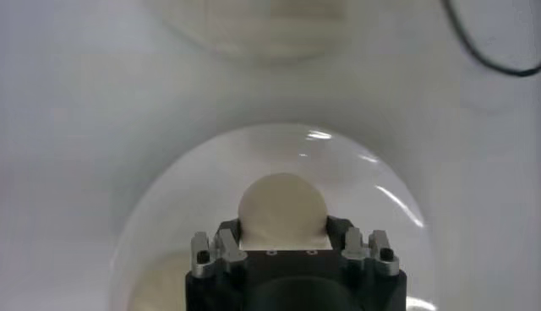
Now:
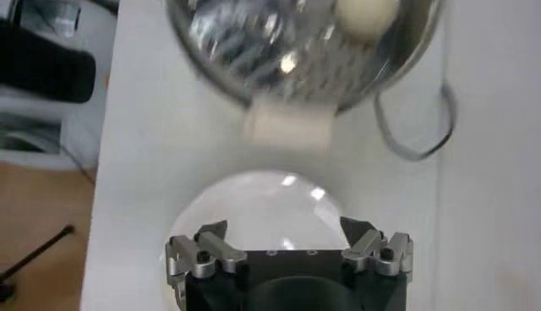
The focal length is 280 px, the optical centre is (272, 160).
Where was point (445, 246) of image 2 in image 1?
out of view
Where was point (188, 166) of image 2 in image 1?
[140, 134]
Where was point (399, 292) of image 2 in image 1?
on the gripper
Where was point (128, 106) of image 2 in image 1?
[23, 42]
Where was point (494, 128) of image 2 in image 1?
out of view
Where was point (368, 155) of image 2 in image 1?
[430, 86]
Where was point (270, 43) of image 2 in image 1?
out of view
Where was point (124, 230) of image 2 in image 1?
[45, 251]
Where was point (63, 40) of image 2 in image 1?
out of view
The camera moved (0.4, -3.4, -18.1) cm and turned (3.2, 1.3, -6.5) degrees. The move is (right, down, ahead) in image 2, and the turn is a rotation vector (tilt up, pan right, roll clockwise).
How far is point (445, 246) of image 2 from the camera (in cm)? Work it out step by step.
Match in image 1: out of view, so can't triangulate
Depth ≈ 50.3 cm
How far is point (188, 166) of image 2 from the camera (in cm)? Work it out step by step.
Match in image 1: (140, 134)
Lens distortion: small
Corrected for the turn = (140, 134) rotated by (-3.2, -1.3, 6.5) degrees = (136, 134)
Parallax in x = 136 - 188 = -52 px
Pixels from centre = 136 - 272 = -136 px
Depth = (focal length × move right - pixels from centre × move ahead) / parallax = (280 × 0.4 - (-136) × (-18.1)) / (-52) = (112 - 2461.6) / (-52) = -2349.6 / (-52) = 45.2 cm
